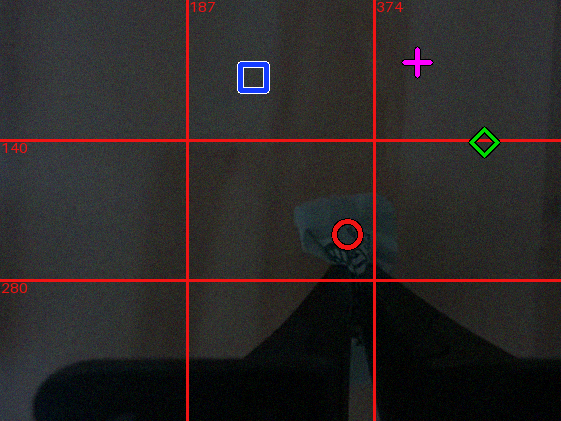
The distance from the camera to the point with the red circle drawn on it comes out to four inches.
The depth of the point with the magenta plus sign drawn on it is five inches.
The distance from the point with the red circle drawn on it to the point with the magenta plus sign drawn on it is two inches.
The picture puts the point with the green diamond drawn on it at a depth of four inches.
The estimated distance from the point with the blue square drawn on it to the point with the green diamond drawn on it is three inches.
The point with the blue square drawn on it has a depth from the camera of five inches.
